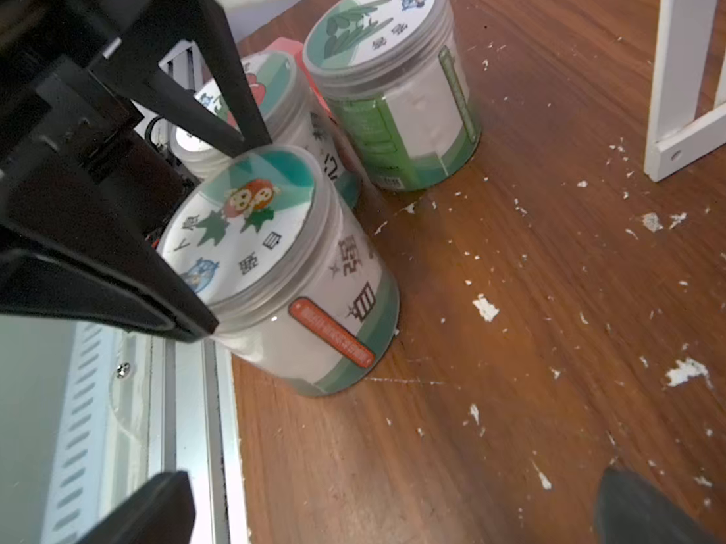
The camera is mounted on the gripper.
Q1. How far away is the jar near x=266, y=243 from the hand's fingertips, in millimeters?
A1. 108 mm.

